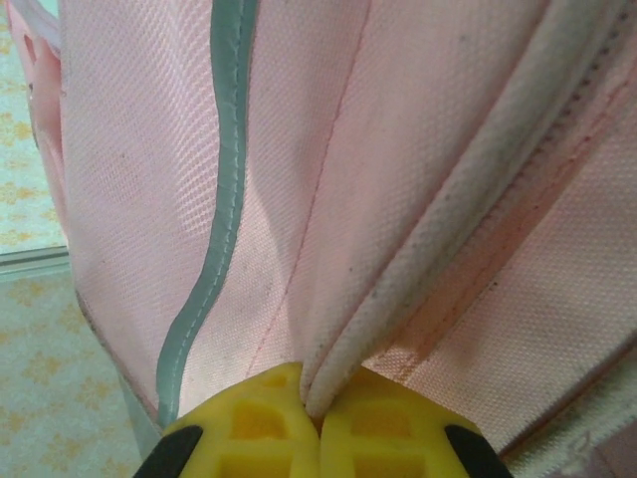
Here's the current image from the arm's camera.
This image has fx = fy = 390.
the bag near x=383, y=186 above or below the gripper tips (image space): Above.
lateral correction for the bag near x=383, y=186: Right.
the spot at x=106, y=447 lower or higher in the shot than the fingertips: Lower.
